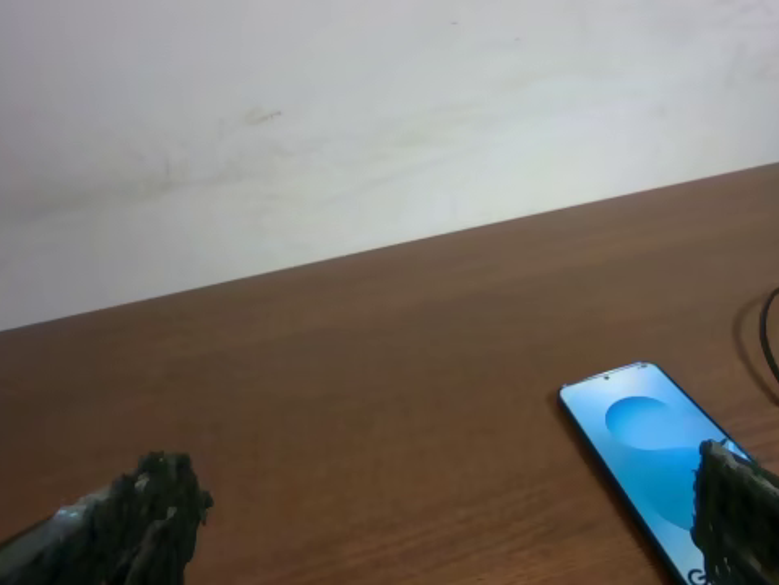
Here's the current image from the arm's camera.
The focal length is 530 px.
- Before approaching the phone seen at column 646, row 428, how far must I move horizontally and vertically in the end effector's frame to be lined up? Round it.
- 12 cm to the right and 14 cm down
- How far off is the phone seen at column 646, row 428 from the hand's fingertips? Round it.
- About 26 cm
